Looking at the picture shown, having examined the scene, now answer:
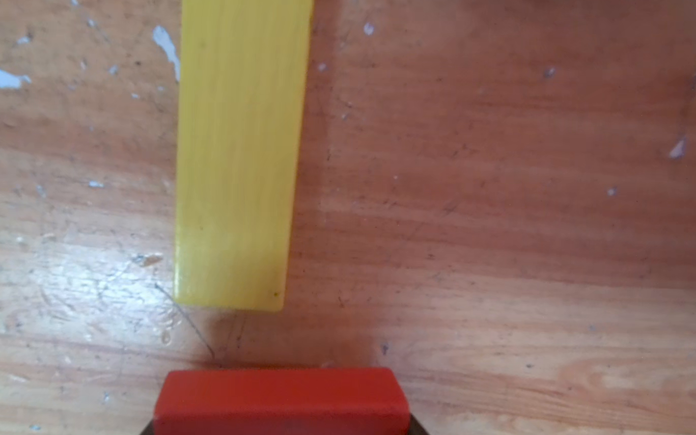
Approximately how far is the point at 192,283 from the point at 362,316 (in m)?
0.053

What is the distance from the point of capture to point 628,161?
4.71 inches

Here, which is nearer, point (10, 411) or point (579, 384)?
point (10, 411)

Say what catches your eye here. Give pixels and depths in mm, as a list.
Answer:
- yellow block (242, 125): 78 mm
- red block (280, 411): 74 mm

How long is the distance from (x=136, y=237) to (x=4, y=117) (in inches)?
1.73

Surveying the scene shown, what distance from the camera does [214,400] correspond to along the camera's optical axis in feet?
0.240

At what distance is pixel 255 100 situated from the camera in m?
0.078

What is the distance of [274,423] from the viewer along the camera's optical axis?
74 millimetres

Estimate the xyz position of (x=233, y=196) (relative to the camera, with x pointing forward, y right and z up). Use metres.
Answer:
(0.079, -0.028, 0.005)

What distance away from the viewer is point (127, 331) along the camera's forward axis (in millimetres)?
92

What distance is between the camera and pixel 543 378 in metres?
0.127

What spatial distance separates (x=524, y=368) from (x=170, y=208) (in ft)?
0.404

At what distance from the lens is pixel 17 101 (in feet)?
0.251

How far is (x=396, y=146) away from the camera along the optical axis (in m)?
0.102

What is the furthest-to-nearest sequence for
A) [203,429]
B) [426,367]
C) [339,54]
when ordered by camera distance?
[426,367] > [339,54] > [203,429]

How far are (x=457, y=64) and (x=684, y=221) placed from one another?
87 mm

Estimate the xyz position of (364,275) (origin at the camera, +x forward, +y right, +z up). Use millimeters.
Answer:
(106, 4, -16)

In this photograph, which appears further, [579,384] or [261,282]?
[579,384]
